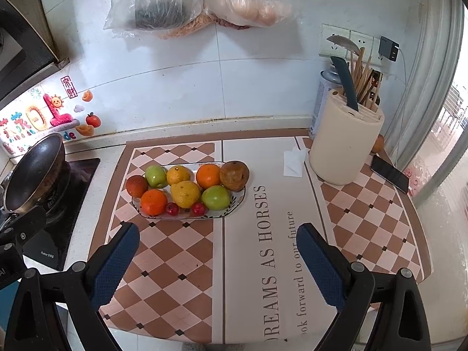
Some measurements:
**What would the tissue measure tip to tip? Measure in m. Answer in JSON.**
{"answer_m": 0.081}

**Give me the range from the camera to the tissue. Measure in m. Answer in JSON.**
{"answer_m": 0.490}

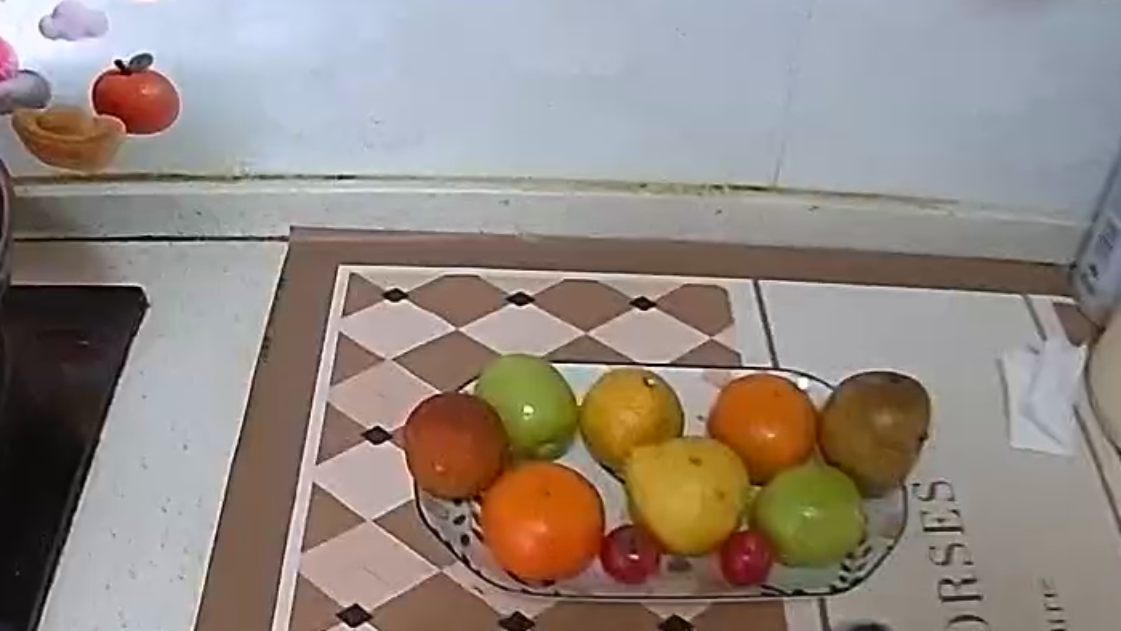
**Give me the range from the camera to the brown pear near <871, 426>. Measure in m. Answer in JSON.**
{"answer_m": 0.474}

